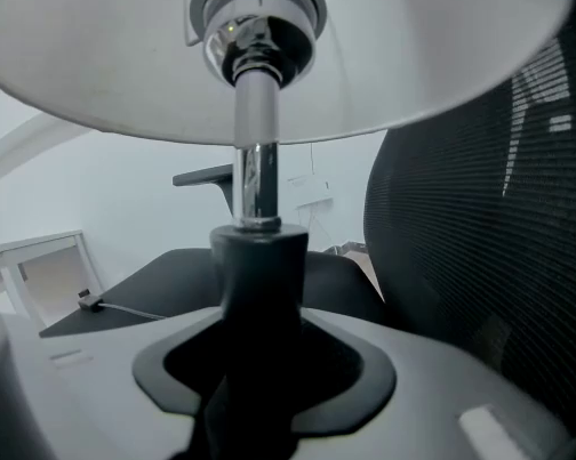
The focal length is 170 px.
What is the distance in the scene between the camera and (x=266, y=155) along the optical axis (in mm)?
70

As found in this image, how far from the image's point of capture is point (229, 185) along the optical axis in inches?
12.79

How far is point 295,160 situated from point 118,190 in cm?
109.2

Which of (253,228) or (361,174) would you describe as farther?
(361,174)

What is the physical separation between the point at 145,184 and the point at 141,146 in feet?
0.736

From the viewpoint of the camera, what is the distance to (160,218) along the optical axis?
796mm

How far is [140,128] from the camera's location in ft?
0.285

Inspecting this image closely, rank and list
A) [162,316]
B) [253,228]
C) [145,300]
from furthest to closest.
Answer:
[145,300]
[162,316]
[253,228]

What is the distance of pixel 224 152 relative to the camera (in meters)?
0.958

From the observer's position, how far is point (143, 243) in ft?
2.468

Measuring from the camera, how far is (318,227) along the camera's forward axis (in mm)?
1222

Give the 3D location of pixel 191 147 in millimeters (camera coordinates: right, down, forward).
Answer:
(-557, -486, 850)

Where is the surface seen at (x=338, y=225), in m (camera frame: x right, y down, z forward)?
(0.389, -0.034, 1.304)

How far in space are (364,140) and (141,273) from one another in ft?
3.741

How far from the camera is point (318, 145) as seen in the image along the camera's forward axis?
113.2 centimetres

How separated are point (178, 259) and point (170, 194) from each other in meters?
0.704

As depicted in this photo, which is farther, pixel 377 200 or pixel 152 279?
pixel 152 279

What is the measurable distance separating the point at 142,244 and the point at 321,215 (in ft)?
3.793

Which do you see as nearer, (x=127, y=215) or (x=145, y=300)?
(x=145, y=300)

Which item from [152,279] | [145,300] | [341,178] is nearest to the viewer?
[145,300]

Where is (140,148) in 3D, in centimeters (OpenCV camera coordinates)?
(-80.9, -45.3, 69.2)

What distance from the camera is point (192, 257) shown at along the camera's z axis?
0.323m

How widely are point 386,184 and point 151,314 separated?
1.144 feet
